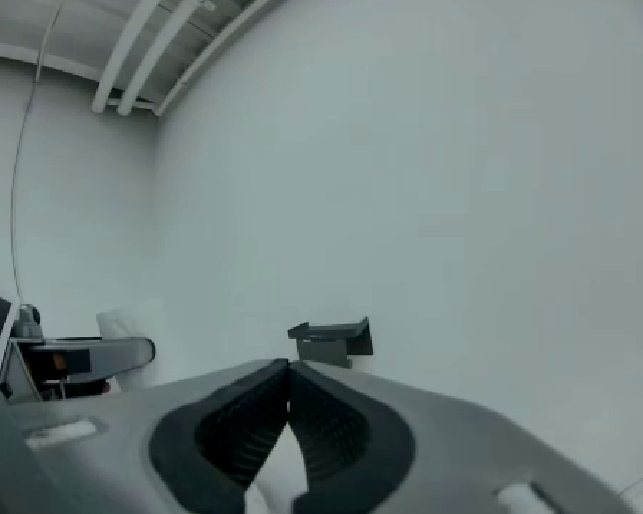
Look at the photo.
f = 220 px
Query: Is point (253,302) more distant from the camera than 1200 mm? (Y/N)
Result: N
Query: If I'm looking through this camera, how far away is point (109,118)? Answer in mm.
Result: 893 mm
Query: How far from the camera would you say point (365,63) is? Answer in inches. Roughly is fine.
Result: 21 in
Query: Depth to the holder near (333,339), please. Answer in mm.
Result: 469 mm
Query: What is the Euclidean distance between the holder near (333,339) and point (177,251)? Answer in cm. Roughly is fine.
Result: 91 cm
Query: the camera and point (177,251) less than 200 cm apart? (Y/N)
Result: Y
